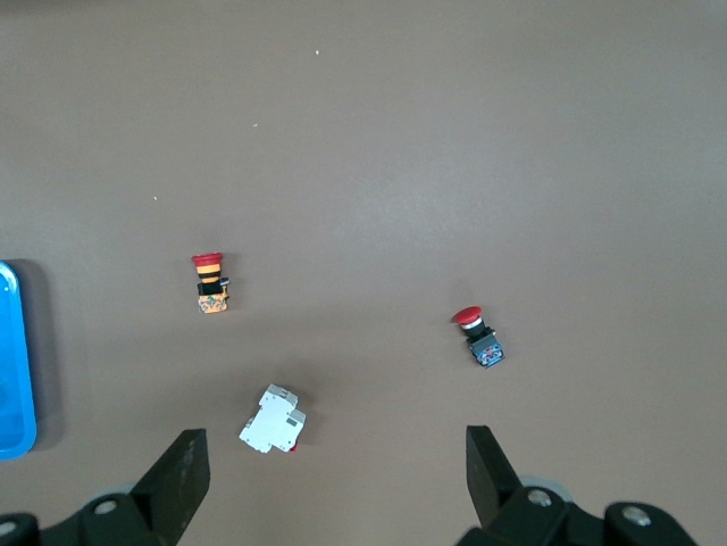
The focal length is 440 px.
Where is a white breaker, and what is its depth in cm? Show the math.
Position in the image: (276, 425)
Edges: (260, 451), (294, 394)
Size in the image = √((294 - 260)² + (451 - 394)²) = 66 px
Physical size ≈ 8.4 cm
Depth = focal length × physical size / size in the image = 440 × 8.4 / 66 = 56.0 cm
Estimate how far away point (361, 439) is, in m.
0.62
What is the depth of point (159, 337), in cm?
60.1
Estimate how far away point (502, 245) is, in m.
0.61
